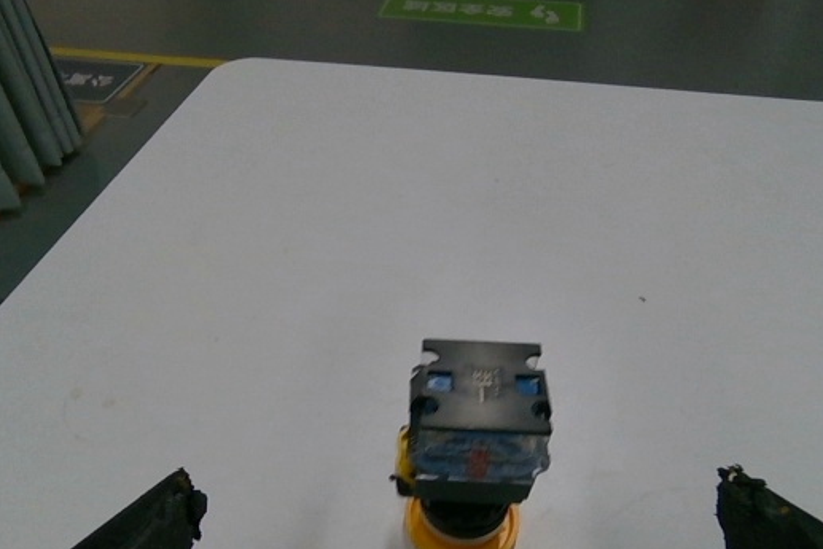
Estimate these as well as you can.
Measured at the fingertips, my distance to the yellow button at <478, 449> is 59 mm.
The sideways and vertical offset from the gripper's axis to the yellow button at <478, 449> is 11 mm to the right and 31 mm down.
